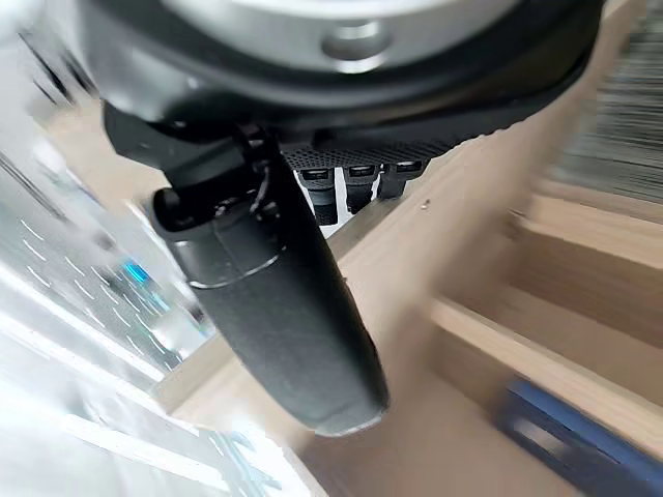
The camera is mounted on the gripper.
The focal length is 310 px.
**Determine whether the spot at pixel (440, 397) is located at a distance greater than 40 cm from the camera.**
yes

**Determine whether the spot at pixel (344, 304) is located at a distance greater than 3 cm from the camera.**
yes

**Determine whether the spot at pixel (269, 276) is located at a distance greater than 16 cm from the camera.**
no

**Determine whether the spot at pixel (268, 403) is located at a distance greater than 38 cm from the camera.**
no

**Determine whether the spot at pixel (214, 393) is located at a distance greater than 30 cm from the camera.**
no

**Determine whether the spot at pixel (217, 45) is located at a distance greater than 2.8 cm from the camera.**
yes

